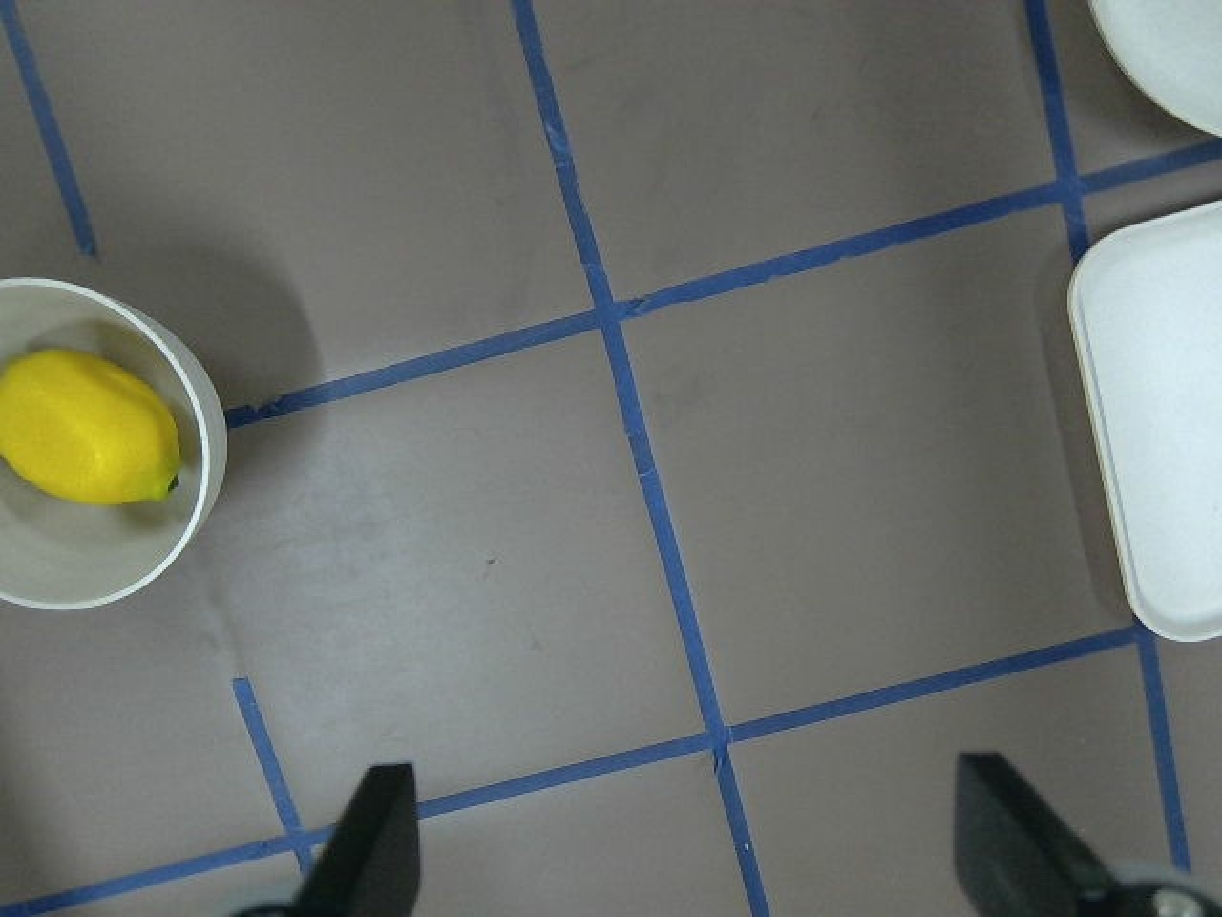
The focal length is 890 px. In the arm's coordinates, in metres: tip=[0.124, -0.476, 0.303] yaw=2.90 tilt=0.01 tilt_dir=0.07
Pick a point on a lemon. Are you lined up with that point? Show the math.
Lemon: pixel (86, 430)
Where the gripper would land: (647, 499)
Offset right in the picture ≈ -0.259 m
Offset up in the picture ≈ 0.048 m
Picture right, in the arm's axes = (cos(yaw), sin(yaw)) = (cos(2.90), sin(2.90)) = (-0.971, 0.239)
Picture up, in the arm's axes = (-sin(yaw), cos(yaw)) = (-0.239, -0.971)
Move = offset right * picture right + offset up * picture up = -0.259 * (-0.971, 0.239) + 0.048 * (-0.239, -0.971) = (0.240, -0.109) m
Goal = tip + move = (0.124, -0.476) + (0.240, -0.109) = (0.364, -0.585) m
Distance to move = sqrt(0.240^2 + (-0.109)^2) = 0.264 m
Lined up (within 0.02 m)? 0.264 >= 0.02, so no
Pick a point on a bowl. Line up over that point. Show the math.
Bowl: pixel (69, 554)
Where the gripper would land: (647, 499)
Offset right in the picture ≈ -0.292 m
Offset up in the picture ≈ -0.016 m
Picture right, in the arm's axes = (cos(yaw), sin(yaw)) = (cos(2.90), sin(2.90)) = (-0.971, 0.239)
Picture up, in the arm's axes = (-sin(yaw), cos(yaw)) = (-0.239, -0.971)
Move = offset right * picture right + offset up * picture up = -0.292 * (-0.971, 0.239) + (-0.016) * (-0.239, -0.971) = (0.287, -0.054) m
Goal = tip + move = (0.124, -0.476) + (0.287, -0.054) = (0.411, -0.530) m
Distance to move = sqrt(0.287^2 + (-0.054)^2) = 0.292 m
Lined up already (within 0.02 m)? 0.292 >= 0.02, so no
